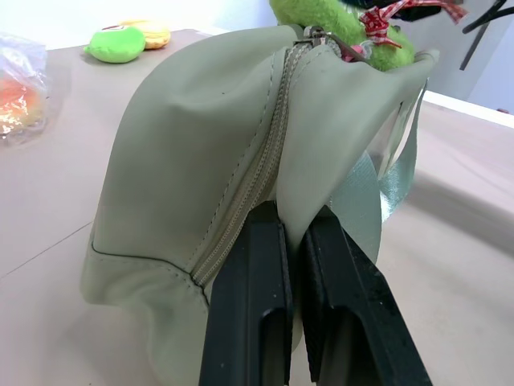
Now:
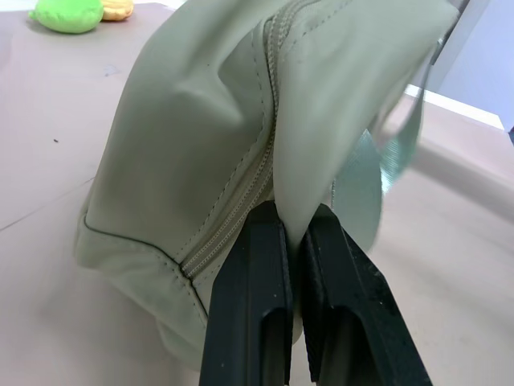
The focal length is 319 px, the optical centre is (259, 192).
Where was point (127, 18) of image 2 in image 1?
[164, 45]
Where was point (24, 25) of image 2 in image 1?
[79, 58]
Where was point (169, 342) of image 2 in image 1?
hidden
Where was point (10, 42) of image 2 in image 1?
[70, 74]
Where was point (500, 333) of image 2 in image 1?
out of view
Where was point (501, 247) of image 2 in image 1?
out of view
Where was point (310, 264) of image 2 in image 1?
on the gripper
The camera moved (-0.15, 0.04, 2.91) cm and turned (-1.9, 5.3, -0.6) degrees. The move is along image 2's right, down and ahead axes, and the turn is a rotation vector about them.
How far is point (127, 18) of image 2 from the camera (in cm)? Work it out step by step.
Same point in image 1: (164, 45)
Lens distortion: small
With the camera's turn undone = (164, 45) rotated by (1.9, -5.3, 0.6) degrees = (131, 26)
Disparity in y = 26 - 18 = 8 px, too small to triangulate
Estimated depth ≈ 55.7 cm
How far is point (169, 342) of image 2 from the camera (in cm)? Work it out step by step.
Same point in image 1: hidden, so can't triangulate
Estimated depth ≈ 14.8 cm
